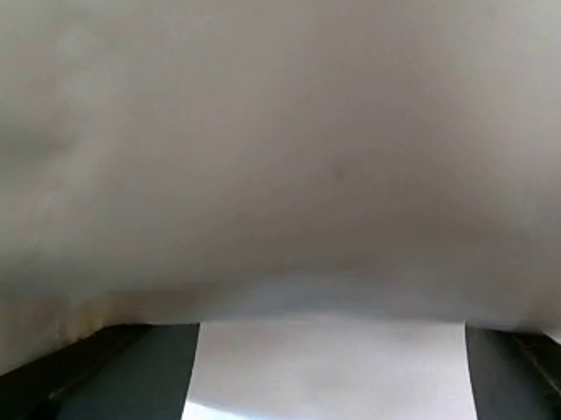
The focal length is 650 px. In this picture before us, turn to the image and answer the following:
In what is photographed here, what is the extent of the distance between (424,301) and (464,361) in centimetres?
2.7

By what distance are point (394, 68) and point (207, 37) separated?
0.098ft

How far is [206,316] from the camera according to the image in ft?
0.432

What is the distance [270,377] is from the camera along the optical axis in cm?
15.7

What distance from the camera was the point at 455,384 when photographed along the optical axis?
0.497 ft

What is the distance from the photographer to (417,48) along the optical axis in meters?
0.100

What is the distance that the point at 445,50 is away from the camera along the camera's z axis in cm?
9.9

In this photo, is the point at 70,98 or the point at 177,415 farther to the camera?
the point at 177,415

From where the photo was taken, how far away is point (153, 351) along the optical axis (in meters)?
0.123

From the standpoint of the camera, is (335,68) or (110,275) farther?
(110,275)

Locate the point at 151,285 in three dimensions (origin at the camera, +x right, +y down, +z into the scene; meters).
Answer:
(-0.024, 0.014, 0.126)

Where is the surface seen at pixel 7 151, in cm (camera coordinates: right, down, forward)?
(-4.6, -1.0, 11.6)

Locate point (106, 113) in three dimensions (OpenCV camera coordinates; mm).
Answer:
(-29, -16, 113)

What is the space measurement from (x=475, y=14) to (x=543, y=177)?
3.1 centimetres

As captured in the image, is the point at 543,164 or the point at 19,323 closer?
the point at 543,164

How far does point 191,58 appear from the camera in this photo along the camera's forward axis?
0.350 ft

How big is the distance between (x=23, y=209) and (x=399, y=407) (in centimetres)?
9.6

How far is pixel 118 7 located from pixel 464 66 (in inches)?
2.14

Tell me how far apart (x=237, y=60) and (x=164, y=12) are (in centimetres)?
1.3

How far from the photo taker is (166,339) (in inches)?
5.14

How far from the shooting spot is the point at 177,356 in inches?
5.44
